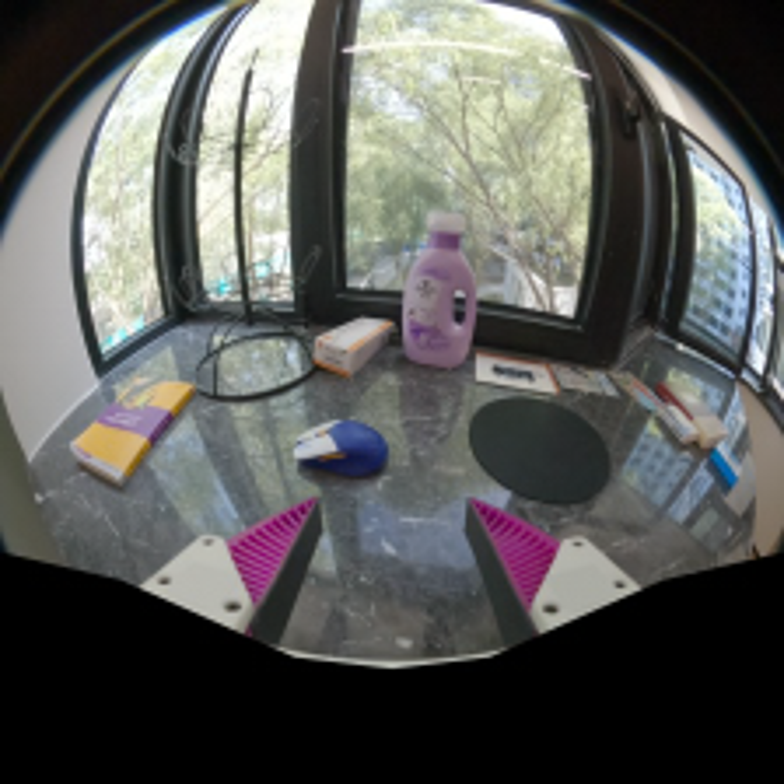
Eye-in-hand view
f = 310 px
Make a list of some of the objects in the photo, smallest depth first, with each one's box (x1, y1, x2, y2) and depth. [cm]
1. blue computer mouse: [294, 420, 388, 476]; 32.1 cm
2. black round mouse pad: [469, 399, 609, 504]; 37.1 cm
3. white and orange box: [315, 318, 396, 378]; 50.1 cm
4. purple detergent bottle: [402, 214, 476, 368]; 51.6 cm
5. white card: [476, 350, 560, 396]; 55.3 cm
6. black wire stand: [175, 49, 322, 402]; 75.7 cm

